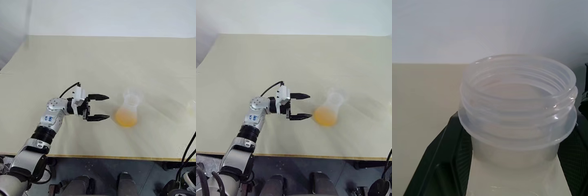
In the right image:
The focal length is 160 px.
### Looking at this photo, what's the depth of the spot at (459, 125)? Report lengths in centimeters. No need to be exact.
7

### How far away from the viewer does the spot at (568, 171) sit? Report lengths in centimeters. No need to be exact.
7

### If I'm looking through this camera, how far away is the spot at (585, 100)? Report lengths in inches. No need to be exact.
26

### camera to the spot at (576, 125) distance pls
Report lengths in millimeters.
64

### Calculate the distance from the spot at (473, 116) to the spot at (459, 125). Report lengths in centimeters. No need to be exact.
1

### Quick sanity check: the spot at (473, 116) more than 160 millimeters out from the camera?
No

